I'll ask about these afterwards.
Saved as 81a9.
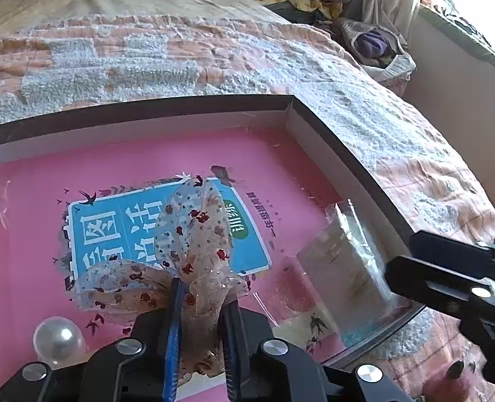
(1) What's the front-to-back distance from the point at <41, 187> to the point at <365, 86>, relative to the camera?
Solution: 12.2 in.
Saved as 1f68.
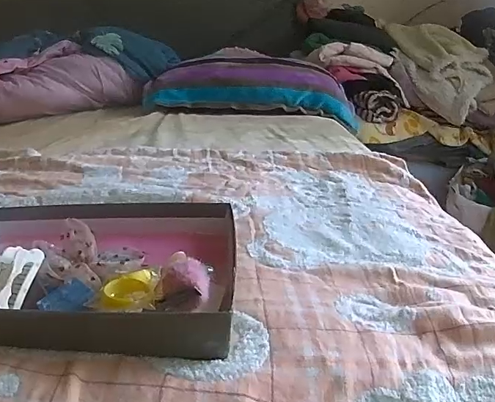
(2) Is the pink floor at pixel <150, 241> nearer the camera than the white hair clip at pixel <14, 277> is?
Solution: No.
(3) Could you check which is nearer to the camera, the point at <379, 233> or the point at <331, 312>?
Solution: The point at <331, 312>.
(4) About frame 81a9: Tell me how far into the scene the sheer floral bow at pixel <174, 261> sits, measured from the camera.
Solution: 4.6 in.
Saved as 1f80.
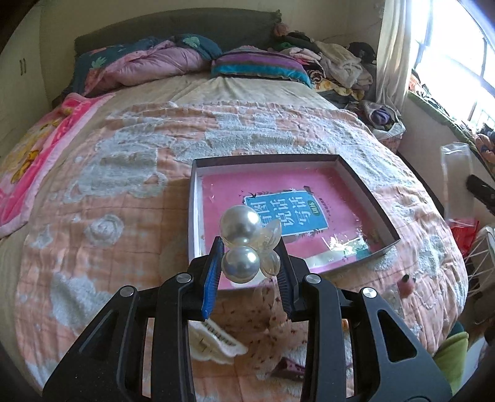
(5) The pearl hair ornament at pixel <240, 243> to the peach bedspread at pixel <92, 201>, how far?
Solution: 13.0 in.
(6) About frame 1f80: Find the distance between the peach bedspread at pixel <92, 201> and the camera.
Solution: 10.6 in.
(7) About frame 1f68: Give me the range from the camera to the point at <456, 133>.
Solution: 65.7 in.
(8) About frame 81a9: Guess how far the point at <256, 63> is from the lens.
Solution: 17.1 in.
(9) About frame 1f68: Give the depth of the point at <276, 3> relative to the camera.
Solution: 81.4 in.
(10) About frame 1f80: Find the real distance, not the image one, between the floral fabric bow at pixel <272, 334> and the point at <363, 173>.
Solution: 16.1 in.
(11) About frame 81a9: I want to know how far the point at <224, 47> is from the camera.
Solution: 18.0 in.
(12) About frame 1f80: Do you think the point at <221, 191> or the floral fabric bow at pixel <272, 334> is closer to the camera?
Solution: The floral fabric bow at pixel <272, 334>.
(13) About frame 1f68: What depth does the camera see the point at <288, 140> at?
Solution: 40.3 in.
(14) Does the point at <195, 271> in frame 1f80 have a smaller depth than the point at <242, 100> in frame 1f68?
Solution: Yes.
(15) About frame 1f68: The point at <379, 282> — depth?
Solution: 17.3 in.
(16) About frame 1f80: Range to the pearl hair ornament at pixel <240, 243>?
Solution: 4.2 in.
